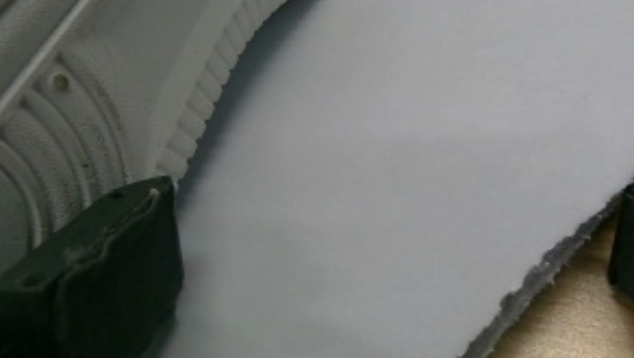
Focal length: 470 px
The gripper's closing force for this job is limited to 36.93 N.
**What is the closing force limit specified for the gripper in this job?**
The specified closing force limit is 36.93 N.

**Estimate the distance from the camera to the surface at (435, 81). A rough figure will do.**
4 in

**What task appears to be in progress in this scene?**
A gripper appears to be handling or positioning footwear parts on a surface.

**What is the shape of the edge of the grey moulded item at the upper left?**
Curved and ridged

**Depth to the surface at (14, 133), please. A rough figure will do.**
3 in

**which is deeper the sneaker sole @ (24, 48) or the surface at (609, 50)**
The surface at (609, 50)

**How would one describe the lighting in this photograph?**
Rather dim and soft

